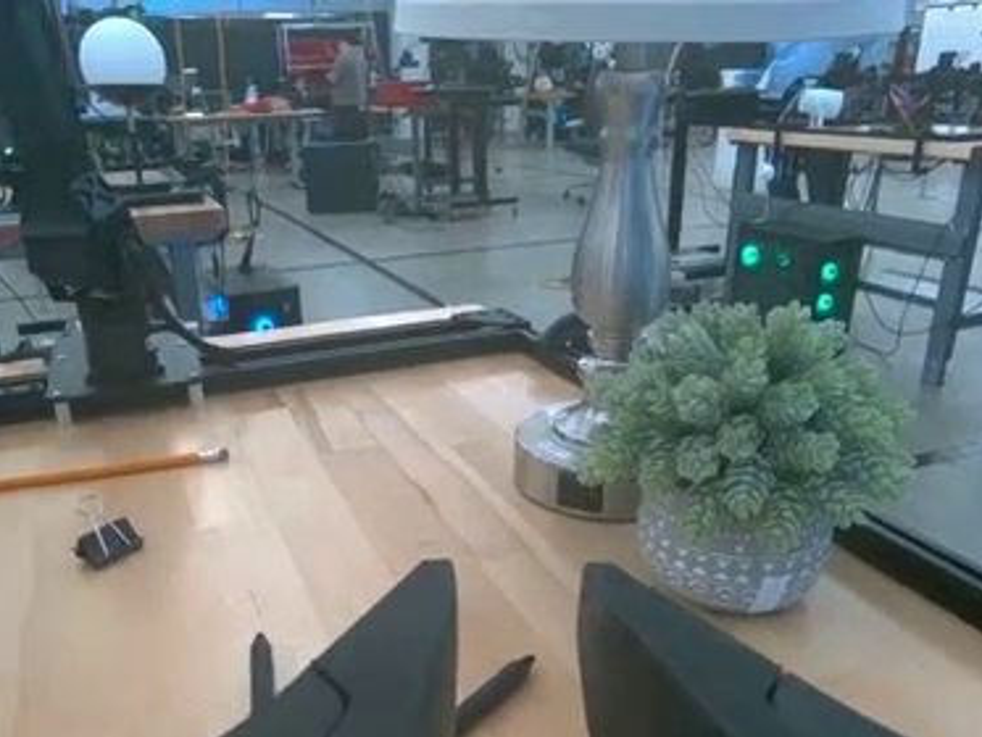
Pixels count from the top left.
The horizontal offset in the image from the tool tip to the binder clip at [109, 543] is 0.21 m to the left.
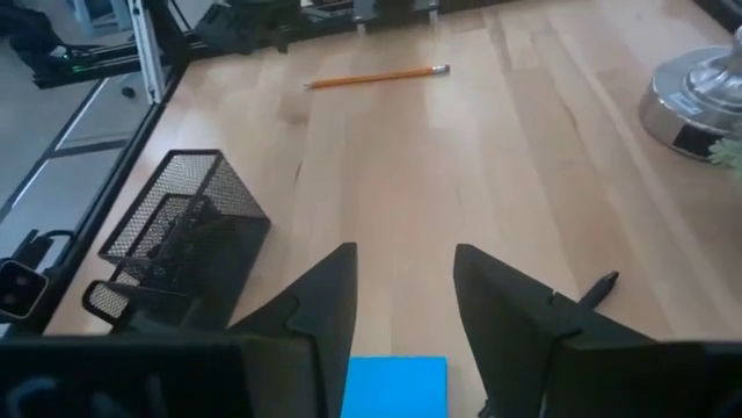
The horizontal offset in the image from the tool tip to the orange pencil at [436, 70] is 0.08 m to the right.
